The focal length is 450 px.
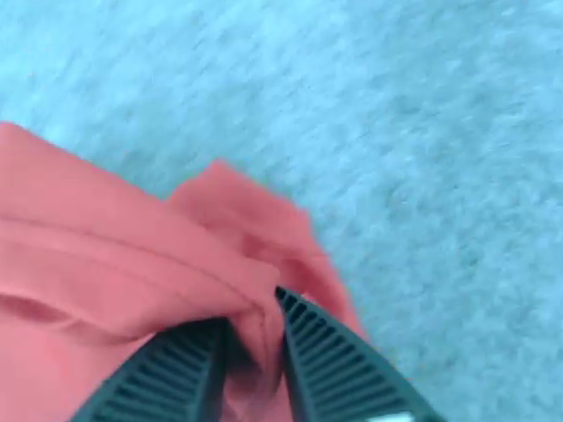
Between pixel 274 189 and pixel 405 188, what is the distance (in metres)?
0.07

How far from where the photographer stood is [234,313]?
0.374 feet

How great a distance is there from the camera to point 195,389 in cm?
8.8

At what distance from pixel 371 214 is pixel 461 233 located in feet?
0.16

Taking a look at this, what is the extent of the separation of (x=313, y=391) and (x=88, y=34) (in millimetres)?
250

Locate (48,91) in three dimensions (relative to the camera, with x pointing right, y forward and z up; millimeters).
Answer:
(-126, 245, 64)

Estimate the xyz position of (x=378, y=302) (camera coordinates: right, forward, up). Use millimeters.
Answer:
(49, 225, -46)

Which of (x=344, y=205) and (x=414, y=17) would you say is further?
(x=414, y=17)

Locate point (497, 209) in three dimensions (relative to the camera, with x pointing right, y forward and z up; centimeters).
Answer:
(12.1, 25.2, 0.1)

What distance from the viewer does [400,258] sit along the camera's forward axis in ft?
0.77

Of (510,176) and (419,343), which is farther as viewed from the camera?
(510,176)

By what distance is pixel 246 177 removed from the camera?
0.24 metres

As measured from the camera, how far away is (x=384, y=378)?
0.09 m

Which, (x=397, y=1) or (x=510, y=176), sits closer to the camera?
(x=510, y=176)

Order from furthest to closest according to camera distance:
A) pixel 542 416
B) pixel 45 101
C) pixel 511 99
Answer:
1. pixel 511 99
2. pixel 45 101
3. pixel 542 416

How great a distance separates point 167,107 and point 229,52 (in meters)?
0.05

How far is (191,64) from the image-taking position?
10.34 inches

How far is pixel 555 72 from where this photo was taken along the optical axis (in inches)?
11.54

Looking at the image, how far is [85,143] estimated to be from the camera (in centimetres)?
23.7

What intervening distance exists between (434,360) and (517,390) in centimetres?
4.3

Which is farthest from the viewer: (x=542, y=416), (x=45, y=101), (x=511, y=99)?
(x=511, y=99)

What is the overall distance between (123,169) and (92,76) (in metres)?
0.06

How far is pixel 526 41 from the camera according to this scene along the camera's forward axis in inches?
11.80
